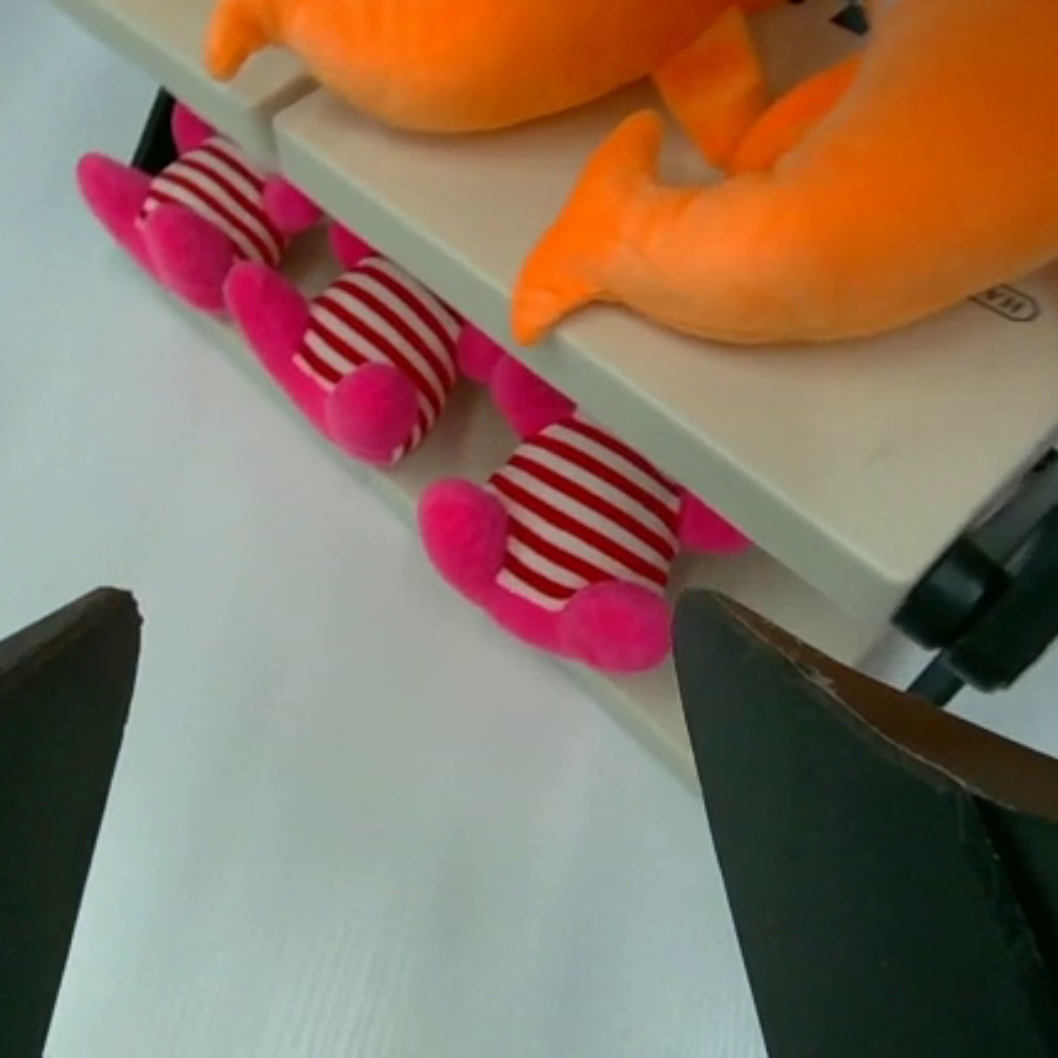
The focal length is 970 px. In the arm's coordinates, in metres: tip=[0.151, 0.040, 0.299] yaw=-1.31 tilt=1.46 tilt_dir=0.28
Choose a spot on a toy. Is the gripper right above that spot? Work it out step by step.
Toy: pixel (1024, 105)
Spot straight below the gripper: (495, 915)
Error right in the picture ~ 0.128 m
Error up in the picture ~ 0.106 m
Picture right, in the arm's axes = (cos(yaw), sin(yaw)) = (cos(-1.31), sin(-1.31)) = (0.258, -0.966)
Picture up, in the arm's axes = (-sin(yaw), cos(yaw)) = (0.966, 0.258)
Move = error right * picture right + error up * picture up = 0.128 * (0.258, -0.966) + 0.106 * (0.966, 0.258) = (0.135, -0.096) m
Target = tip + move = (0.151, 0.040) + (0.135, -0.096) = (0.286, -0.056) m
Length of the move = sqrt(0.135**2 + (-0.096)**2) = 0.166 m
Lined up (within 0.02 m)? 0.166 >= 0.02, so no
